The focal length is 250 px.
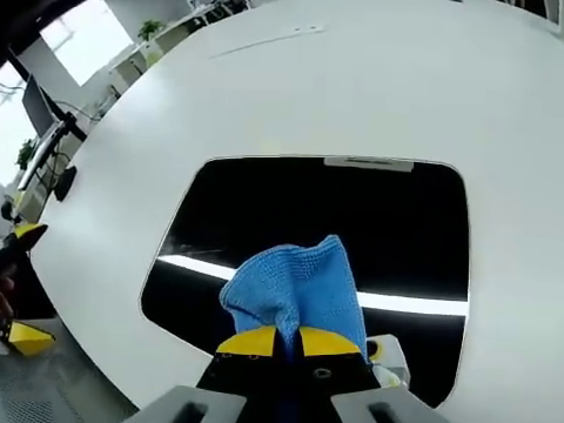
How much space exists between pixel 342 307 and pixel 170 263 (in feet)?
0.47

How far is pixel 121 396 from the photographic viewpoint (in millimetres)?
134

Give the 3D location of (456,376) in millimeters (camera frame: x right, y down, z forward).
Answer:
(96, 88, 86)

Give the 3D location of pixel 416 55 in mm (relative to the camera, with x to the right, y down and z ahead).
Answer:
(182, -211, 249)

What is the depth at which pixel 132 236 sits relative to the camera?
228 mm

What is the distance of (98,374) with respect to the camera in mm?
151

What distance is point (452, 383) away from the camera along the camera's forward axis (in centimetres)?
8.4

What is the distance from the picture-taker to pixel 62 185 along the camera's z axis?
412 mm

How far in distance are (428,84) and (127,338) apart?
1.290 ft

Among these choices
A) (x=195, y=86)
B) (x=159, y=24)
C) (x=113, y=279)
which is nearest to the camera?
(x=113, y=279)

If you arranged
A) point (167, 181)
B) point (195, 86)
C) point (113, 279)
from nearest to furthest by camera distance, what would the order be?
1. point (113, 279)
2. point (167, 181)
3. point (195, 86)

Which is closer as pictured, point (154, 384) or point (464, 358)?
point (464, 358)

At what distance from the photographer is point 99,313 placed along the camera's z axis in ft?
0.62

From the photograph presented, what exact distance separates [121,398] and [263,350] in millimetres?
177

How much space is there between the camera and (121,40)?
297.3cm

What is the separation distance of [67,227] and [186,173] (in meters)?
0.29

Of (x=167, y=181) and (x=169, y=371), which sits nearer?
(x=169, y=371)

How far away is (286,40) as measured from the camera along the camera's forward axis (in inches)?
15.21

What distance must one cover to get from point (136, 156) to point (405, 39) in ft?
1.49

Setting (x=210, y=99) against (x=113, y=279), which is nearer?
(x=113, y=279)

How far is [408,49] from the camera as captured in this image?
0.858 feet

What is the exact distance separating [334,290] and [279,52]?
0.39 m

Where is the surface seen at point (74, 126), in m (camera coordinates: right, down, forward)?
(-0.827, -0.353, 0.691)
